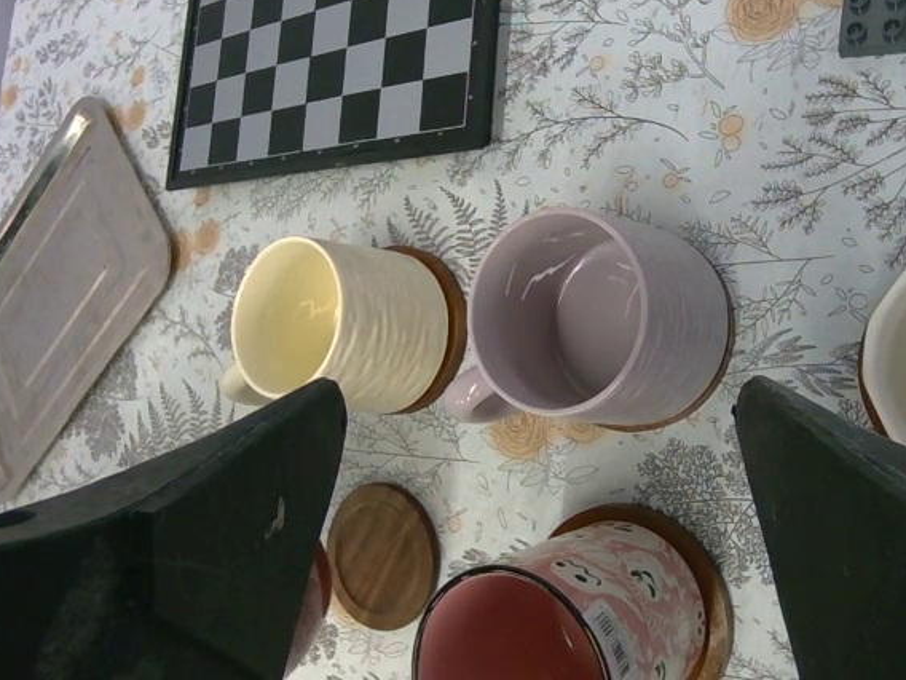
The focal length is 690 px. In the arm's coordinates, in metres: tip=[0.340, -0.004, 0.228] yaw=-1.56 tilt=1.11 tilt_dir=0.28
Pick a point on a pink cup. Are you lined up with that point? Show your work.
Pink cup: pixel (581, 612)
Going straight down, the gripper lands at: (761, 405)
Error right in the picture ≈ -0.040 m
Error up in the picture ≈ -0.073 m
Picture right, in the arm's axes = (cos(yaw), sin(yaw)) = (cos(-1.56), sin(-1.56)) = (0.011, -1.000)
Picture up, in the arm's axes = (-sin(yaw), cos(yaw)) = (1.000, 0.011)
Move = error right × picture right + error up × picture up = -0.040 × (0.011, -1.000) + (-0.073) × (1.000, 0.011) = (-0.073, 0.039) m
Goal = tip + move = (0.340, -0.004) + (-0.073, 0.039) = (0.267, 0.035) m
Distance to move = √((-0.073)² + 0.039²) = 0.083 m
Lined up (within 0.02 m)? 0.083 ≥ 0.02, so no
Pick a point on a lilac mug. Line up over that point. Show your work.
Lilac mug: pixel (600, 300)
Going straight down, the gripper lands at: (761, 405)
Error right in the picture ≈ -0.083 m
Error up in the picture ≈ 0.059 m
Picture right, in the arm's axes = (cos(yaw), sin(yaw)) = (cos(-1.56), sin(-1.56)) = (0.011, -1.000)
Picture up, in the arm's axes = (-sin(yaw), cos(yaw)) = (1.000, 0.011)
Move = error right × picture right + error up × picture up = -0.083 × (0.011, -1.000) + 0.059 × (1.000, 0.011) = (0.058, 0.084) m
Goal = tip + move = (0.340, -0.004) + (0.058, 0.084) = (0.398, 0.080) m
Distance to move = √(0.058² + 0.084²) = 0.102 m
Lined up before the move (within 0.02 m)? 0.102 ≥ 0.02, so no
